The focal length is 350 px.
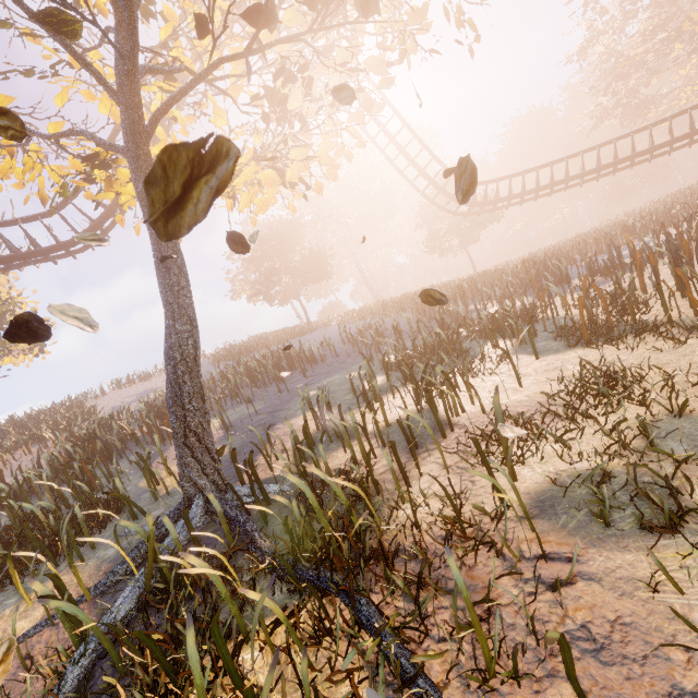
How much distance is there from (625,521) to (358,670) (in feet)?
8.00

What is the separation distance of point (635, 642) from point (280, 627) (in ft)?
8.69

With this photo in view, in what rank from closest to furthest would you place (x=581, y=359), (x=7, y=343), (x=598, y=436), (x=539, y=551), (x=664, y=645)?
1. (x=664, y=645)
2. (x=539, y=551)
3. (x=598, y=436)
4. (x=581, y=359)
5. (x=7, y=343)

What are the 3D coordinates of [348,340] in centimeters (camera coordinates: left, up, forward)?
(3, 40, 1695)

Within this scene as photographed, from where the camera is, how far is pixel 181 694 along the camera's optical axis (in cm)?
246

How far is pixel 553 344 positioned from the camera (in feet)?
26.0

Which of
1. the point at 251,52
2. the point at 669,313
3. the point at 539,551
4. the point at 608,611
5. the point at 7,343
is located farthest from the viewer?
the point at 7,343

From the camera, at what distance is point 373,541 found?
136 inches

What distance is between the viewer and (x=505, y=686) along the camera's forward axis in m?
2.12

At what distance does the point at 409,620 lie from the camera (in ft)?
8.55

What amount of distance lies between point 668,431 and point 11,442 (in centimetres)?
2671

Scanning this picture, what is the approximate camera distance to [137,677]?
2934 mm

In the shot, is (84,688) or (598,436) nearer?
(84,688)

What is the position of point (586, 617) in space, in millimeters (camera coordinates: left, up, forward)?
(-1580, -1790, 2324)

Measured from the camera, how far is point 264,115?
26.1 feet

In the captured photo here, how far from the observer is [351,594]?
101 inches

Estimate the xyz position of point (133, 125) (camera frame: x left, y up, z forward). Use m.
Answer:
(2.98, 3.08, 4.82)

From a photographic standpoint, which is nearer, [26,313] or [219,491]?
[26,313]

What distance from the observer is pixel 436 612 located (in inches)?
108

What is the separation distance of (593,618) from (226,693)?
8.88 feet

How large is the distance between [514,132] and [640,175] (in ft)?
78.2

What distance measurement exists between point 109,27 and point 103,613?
8.29 meters

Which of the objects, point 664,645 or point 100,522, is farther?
point 100,522
